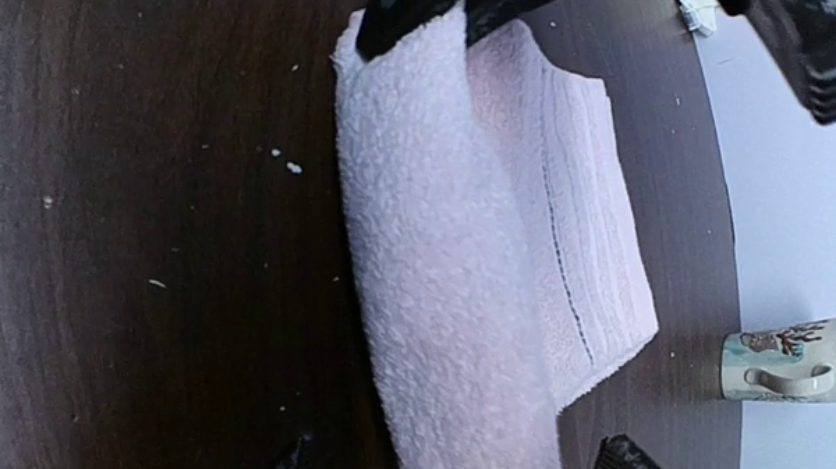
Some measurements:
Name the horizontal side of the mug at x=794, y=363, as seen in the picture, where the gripper is.
=> left
Hey, if I want the gripper to keep clear of the pink towel at x=499, y=273, should it head down or up in the picture?
=> down
Down or up: in the picture, where is the pink towel at x=499, y=273 compared with the mug at x=794, y=363?
=> up
Does the mug at x=794, y=363 have to move farther from or closer to the camera to get to the pink towel at x=499, y=273?
=> closer
Quick one: in the image, is the mug at x=794, y=363 right of the pink towel at x=499, y=273 or left of it?
=> right
